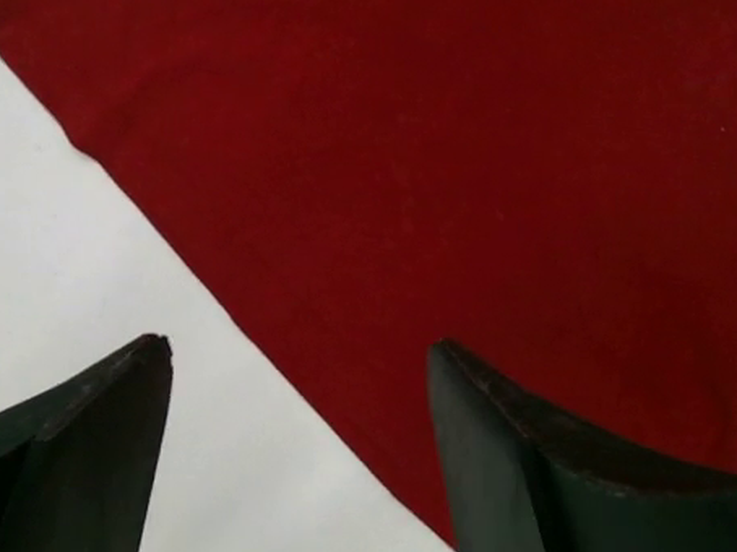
(1) how far away is pixel (x=546, y=377) from the camera in this shot
[millimeters] Digits only.
Solution: 269
(2) how far away is the red shirt near (x=479, y=106) from the camera in this shot
[millimeters] Digits only.
Solution: 275
(3) how far away is pixel (x=710, y=99) from the camera in this shot
[millimeters] Digits only.
Solution: 249
